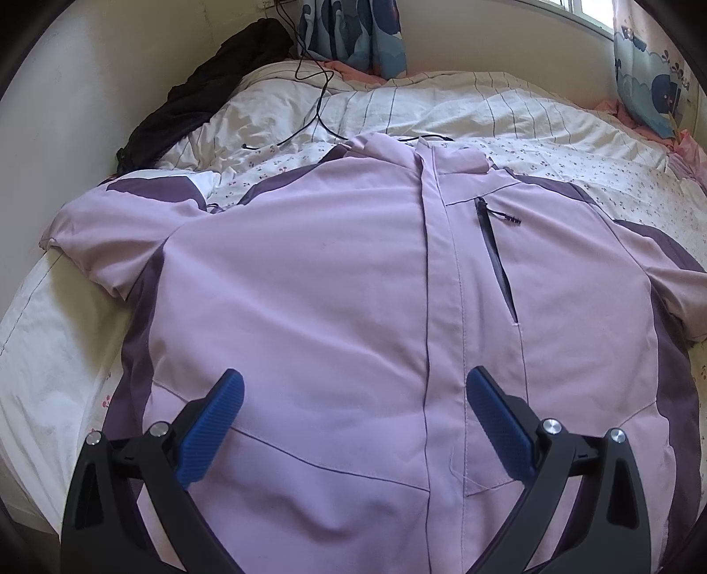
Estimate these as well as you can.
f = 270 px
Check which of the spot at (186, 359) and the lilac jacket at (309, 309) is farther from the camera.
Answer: The lilac jacket at (309, 309)
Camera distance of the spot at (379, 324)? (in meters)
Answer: 0.180 meters
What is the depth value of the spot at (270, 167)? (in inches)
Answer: 17.2 inches
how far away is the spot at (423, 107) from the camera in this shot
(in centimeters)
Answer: 50.1 centimeters
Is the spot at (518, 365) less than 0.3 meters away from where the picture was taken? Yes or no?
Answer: Yes
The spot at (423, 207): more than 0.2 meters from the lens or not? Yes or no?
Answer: Yes
